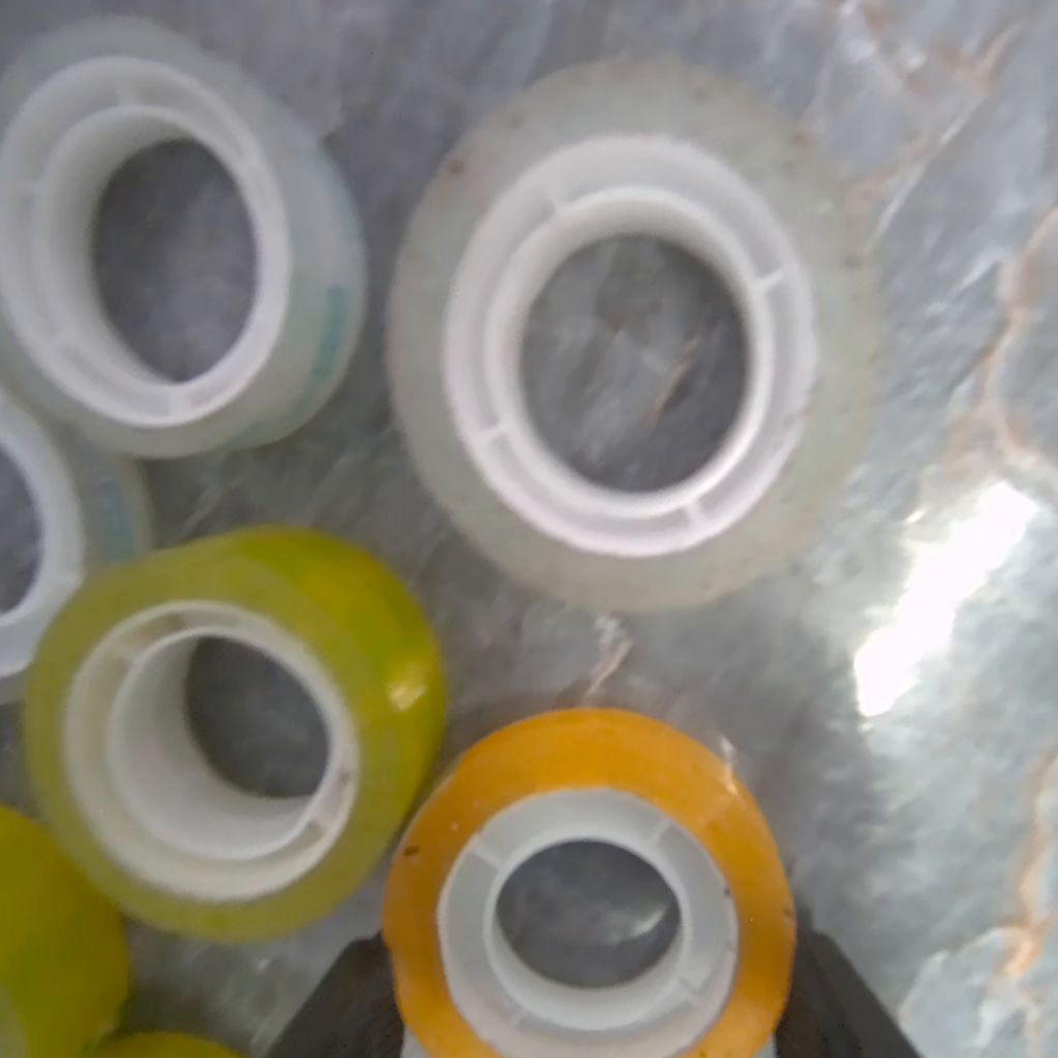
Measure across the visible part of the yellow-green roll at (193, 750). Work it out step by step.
True size ≈ 5.1 cm
Endpoints: (37, 794), (443, 681)
Size in pixels = √((443 - 37)² + (794 - 681)²) = 421 px
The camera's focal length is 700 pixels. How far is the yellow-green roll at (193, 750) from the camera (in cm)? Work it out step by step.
Depth = focal length · true size / size in pixels = 700 · 5.1 / 421 = 8.5 cm
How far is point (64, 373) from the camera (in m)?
0.080
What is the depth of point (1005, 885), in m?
0.092
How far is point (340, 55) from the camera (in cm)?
8.0
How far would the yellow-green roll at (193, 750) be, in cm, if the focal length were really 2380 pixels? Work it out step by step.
Depth = focal length · true size / size in pixels = 2380 · 5.1 / 421 = 28.8 cm
